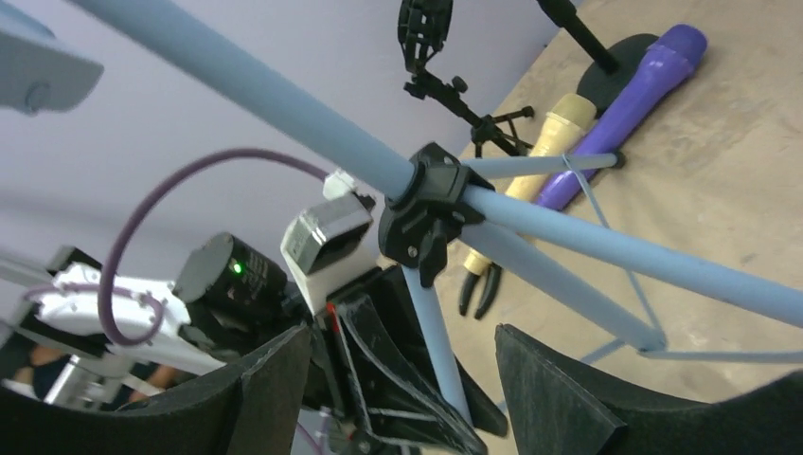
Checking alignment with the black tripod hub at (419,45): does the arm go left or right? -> Should be right.
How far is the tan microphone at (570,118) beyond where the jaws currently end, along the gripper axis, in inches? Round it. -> Something like 13 inches.
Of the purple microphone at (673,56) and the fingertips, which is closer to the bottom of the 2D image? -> The fingertips are nearer the bottom of the 2D image than the purple microphone at (673,56).
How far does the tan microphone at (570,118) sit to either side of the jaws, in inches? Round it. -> My estimate is 7 inches right.
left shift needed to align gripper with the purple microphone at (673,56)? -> no
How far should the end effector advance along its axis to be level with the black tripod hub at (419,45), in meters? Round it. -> Approximately 0.35 meters.
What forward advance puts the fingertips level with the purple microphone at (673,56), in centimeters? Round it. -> Around 32 centimeters to go.
